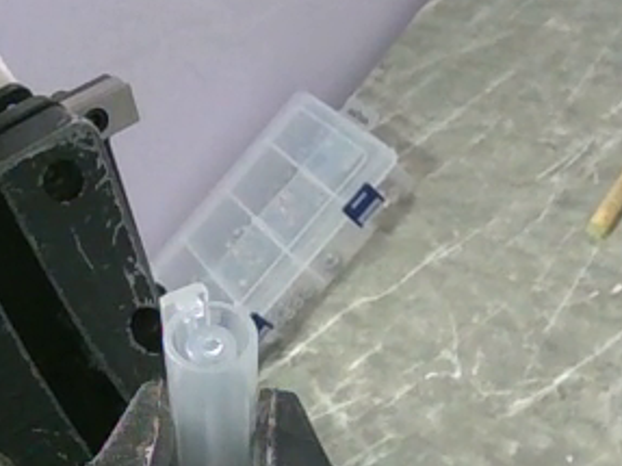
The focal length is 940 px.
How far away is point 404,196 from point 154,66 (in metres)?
0.21

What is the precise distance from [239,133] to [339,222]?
0.502 feet

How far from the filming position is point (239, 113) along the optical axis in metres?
0.76

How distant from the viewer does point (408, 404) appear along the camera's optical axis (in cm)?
58.2

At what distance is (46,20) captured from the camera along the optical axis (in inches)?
25.49

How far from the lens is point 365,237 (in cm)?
67.5

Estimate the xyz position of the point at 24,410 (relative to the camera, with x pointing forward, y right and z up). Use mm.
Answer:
(165, -51, -32)

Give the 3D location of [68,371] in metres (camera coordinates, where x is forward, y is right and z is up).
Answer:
(0.174, -0.046, -0.026)

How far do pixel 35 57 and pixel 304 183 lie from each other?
0.21 meters

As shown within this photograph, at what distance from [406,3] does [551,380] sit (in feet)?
1.26

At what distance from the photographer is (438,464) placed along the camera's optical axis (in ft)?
1.79

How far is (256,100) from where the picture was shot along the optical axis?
0.76 metres

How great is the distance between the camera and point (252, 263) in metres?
0.68

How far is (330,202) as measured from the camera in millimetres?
663

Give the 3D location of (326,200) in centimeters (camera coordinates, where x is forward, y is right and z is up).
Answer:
(66.7, 0.9, 2.2)

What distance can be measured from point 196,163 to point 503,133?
0.800ft

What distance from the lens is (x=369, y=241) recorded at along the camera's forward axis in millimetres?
679
